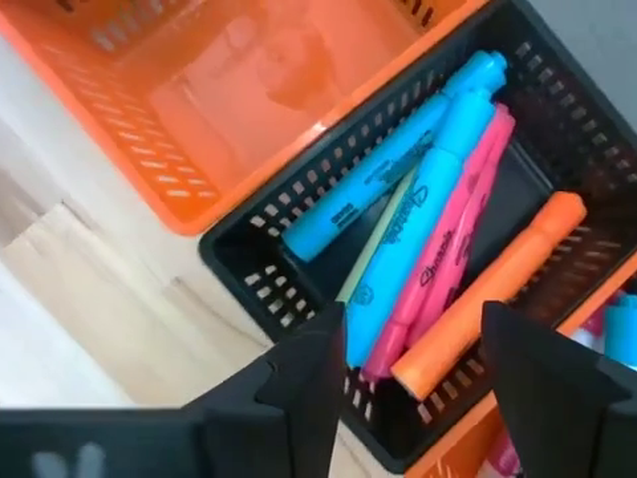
is the gripper left of the orange marker at (431,356)? Yes
Assess: does a 20 mm forward motion of the gripper leave the fingertips short of the orange marker at (431,356)? Yes
